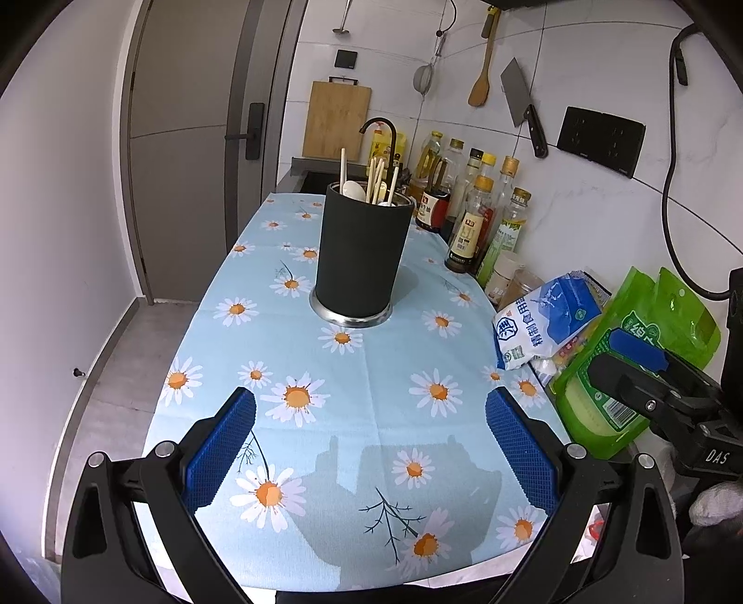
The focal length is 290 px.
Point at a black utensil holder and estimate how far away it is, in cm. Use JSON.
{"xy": [362, 238], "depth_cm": 30.8}
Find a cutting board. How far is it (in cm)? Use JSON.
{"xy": [339, 108], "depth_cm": 100.4}
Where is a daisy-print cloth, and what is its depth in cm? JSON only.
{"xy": [370, 472], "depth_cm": 22.3}
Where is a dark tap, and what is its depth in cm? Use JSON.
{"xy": [393, 128], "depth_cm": 97.4}
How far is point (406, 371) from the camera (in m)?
0.33
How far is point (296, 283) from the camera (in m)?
0.43
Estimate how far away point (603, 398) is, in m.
0.25
